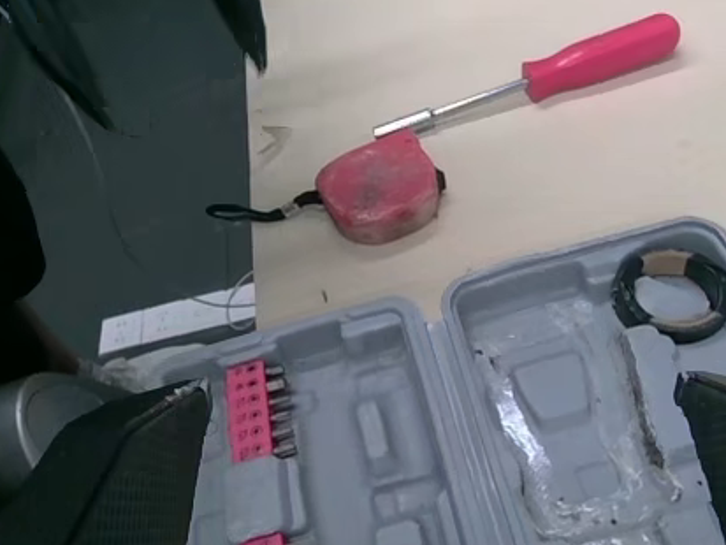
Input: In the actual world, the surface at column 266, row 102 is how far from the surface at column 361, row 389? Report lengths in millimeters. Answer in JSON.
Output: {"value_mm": 236}
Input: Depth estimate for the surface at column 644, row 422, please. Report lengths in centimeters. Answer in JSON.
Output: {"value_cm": 24.1}
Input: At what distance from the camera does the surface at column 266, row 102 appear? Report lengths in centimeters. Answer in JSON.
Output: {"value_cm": 44.7}
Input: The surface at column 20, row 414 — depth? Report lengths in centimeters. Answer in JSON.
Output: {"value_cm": 37.2}
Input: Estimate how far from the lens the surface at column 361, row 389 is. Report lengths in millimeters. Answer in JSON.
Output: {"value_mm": 277}
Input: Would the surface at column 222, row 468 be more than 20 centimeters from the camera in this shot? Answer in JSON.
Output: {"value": true}
